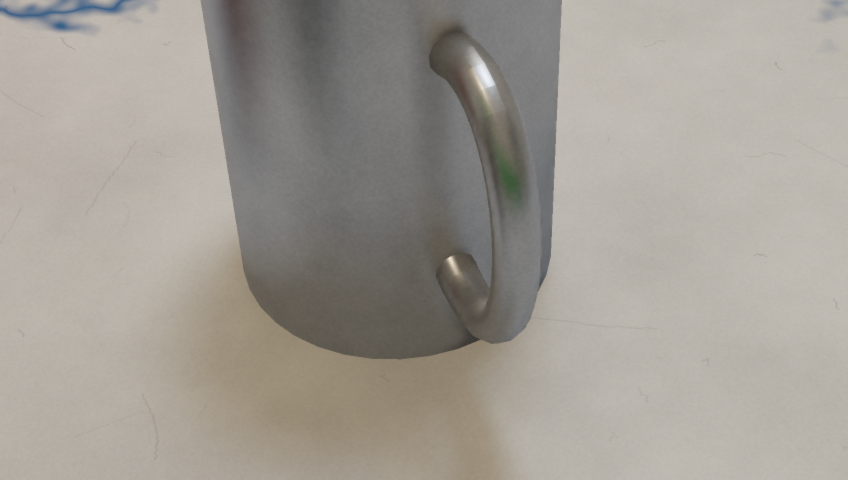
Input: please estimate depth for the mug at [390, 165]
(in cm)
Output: Estimated at 30.7 cm.
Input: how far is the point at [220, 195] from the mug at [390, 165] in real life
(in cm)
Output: Just about 10.0 cm.
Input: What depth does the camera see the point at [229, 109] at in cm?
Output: The point at [229, 109] sits about 32.1 cm away.
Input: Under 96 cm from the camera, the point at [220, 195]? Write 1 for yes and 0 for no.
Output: 1
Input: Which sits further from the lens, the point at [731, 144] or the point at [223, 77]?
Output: the point at [731, 144]
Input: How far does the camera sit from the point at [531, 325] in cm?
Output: It's about 35.6 cm away.
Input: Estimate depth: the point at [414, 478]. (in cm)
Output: The point at [414, 478] sits about 32.2 cm away.
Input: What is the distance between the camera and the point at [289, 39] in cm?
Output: Roughly 28.9 cm.
